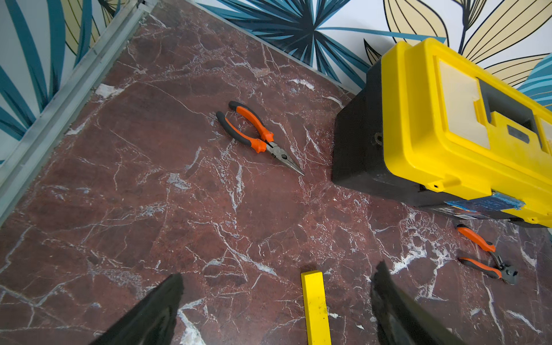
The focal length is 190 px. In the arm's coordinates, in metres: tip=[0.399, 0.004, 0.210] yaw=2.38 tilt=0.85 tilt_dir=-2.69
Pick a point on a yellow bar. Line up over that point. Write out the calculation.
Yellow bar: pixel (311, 278)
Where the gripper would land: (224, 253)
Error right in the picture ≈ 0.125 m
Error up in the picture ≈ -0.033 m
Picture right, in the arm's axes = (cos(yaw), sin(yaw)) = (cos(2.38), sin(2.38)) = (-0.724, 0.690)
Picture up, in the arm's axes = (-sin(yaw), cos(yaw)) = (-0.690, -0.724)
Move = error right × picture right + error up × picture up = 0.125 × (-0.724, 0.690) + (-0.033) × (-0.690, -0.724) = (-0.068, 0.110) m
New position = tip + move = (0.399, 0.004) + (-0.068, 0.110) = (0.331, 0.114) m
Distance to move = √((-0.068)² + 0.110²) = 0.129 m
Already lined up (within 0.02 m)? 0.129 ≥ 0.02, so no
